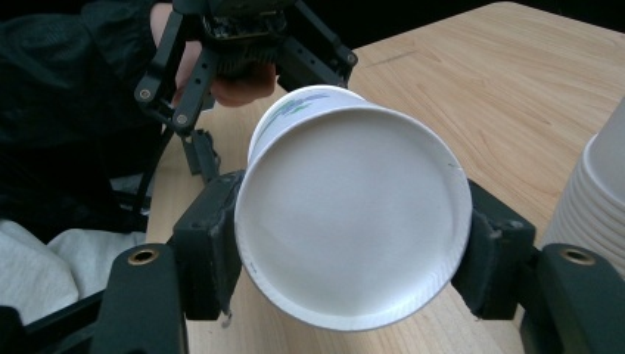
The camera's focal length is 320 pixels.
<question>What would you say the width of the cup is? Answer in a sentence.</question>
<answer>For the cup, the width is 0.053 m.</answer>
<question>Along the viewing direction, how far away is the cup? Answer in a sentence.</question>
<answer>The camera is separated from the cup by 0.074 m.</answer>
